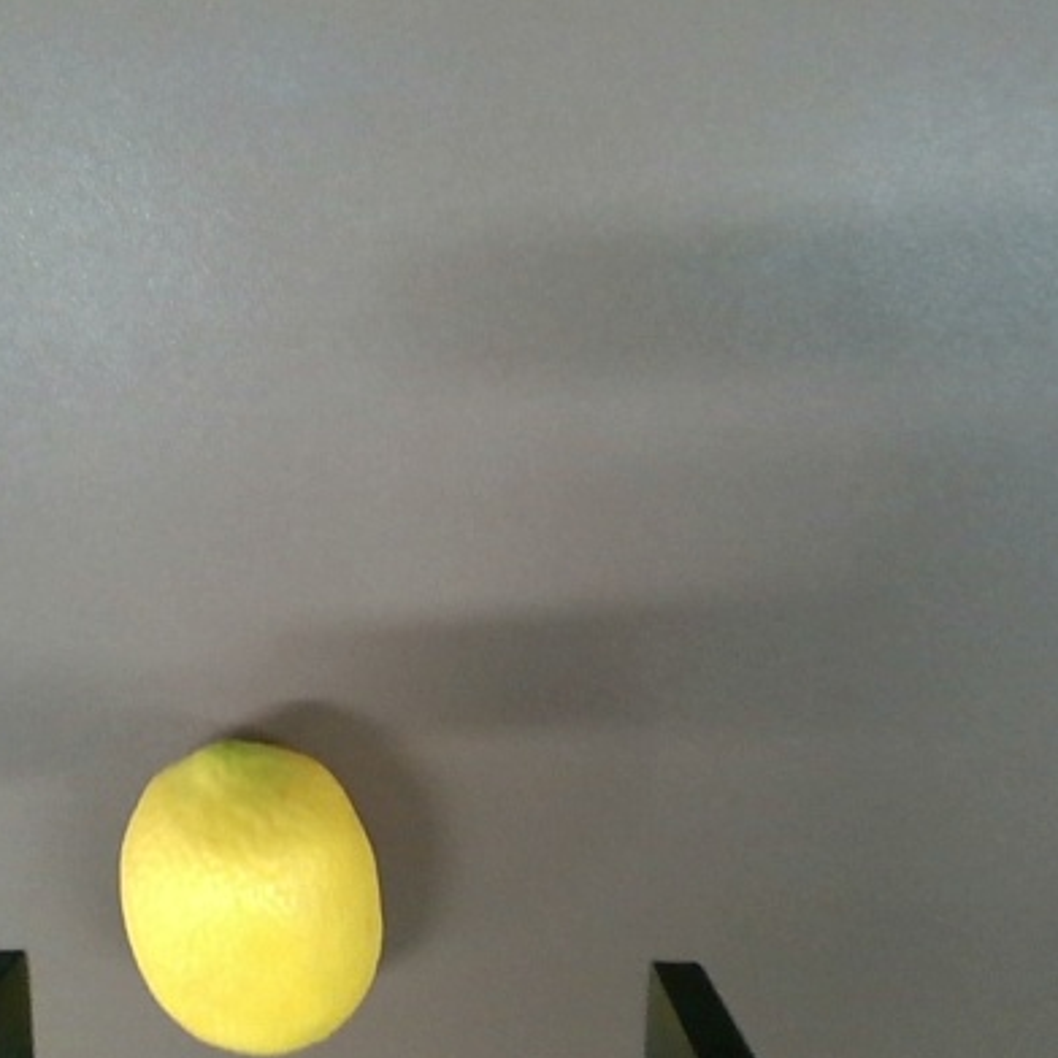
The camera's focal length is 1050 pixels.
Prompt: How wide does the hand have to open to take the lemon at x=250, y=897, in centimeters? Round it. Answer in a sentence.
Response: The breadth of the lemon at x=250, y=897 is about 6 cm.

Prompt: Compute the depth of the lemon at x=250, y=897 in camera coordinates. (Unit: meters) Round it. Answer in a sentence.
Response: The z-distance from the camera to the lemon at x=250, y=897 is 0.23 m.

